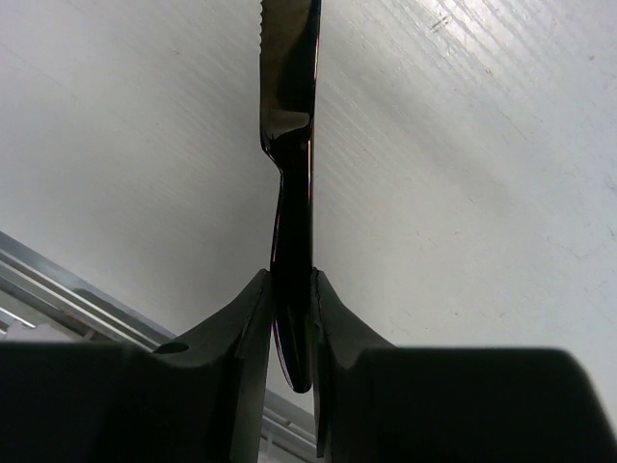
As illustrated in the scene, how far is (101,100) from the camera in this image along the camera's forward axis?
0.156 meters

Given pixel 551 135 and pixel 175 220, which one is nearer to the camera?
pixel 551 135

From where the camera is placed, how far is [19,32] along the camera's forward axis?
5.69 inches

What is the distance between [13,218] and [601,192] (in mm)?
277

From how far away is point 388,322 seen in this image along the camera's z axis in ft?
0.676

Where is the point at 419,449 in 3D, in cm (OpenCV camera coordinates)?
(0.9, 1.6, 2.9)

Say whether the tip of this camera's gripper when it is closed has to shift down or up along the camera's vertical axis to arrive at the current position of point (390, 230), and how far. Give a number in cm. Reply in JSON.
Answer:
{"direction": "up", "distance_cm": 2.0}

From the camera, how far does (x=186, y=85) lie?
15.1 cm

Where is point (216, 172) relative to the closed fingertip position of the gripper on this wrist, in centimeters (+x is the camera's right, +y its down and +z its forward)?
(-3.5, -4.6, 1.9)

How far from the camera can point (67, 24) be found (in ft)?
0.467

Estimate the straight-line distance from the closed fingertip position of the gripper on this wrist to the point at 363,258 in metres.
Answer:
0.050

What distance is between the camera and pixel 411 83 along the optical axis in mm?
146

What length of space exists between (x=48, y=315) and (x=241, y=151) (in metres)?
0.162

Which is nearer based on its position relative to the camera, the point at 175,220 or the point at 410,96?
the point at 410,96

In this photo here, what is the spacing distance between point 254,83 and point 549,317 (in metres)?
0.188

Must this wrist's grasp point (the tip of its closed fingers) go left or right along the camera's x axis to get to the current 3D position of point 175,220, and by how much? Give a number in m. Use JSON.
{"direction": "left", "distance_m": 0.058}

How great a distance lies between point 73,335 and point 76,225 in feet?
0.250

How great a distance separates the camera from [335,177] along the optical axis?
16.6 centimetres

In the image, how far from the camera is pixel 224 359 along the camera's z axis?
64 millimetres

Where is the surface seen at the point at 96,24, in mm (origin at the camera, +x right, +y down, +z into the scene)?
(-80, -81, 141)

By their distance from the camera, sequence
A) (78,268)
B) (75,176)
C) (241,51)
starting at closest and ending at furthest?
(241,51), (75,176), (78,268)

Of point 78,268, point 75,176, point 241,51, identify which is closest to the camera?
point 241,51

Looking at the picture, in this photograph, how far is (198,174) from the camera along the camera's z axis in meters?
0.169

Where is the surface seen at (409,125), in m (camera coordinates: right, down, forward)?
(0.041, -0.045, 0.153)

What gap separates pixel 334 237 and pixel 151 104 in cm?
9.8

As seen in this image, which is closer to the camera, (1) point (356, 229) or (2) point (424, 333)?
(1) point (356, 229)

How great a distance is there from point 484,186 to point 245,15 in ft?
0.392
